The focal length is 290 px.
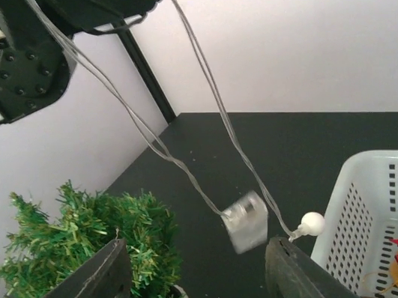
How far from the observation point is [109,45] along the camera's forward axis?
852mm

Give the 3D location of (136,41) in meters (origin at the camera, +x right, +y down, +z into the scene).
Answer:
(-0.191, -0.326, 0.885)

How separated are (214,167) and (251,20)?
0.336 metres

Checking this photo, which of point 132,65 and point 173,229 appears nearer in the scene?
point 173,229

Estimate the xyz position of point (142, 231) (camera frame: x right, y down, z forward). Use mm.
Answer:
(-57, 85, 298)

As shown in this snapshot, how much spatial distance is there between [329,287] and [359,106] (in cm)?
66.1

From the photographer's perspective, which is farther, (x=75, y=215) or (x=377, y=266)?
(x=377, y=266)

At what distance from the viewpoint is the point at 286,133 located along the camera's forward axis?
0.685 meters

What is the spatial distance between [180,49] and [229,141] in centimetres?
29.0

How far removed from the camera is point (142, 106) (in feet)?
3.149

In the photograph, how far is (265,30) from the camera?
0.631m

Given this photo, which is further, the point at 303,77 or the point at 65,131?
the point at 65,131

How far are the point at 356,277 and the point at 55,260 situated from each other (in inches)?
13.76

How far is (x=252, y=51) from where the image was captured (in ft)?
2.242

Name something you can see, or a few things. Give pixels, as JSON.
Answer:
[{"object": "light string", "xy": [245, 223]}]

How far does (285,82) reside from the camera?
0.692m

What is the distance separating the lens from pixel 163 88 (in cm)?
96.9

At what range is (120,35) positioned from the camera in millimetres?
869
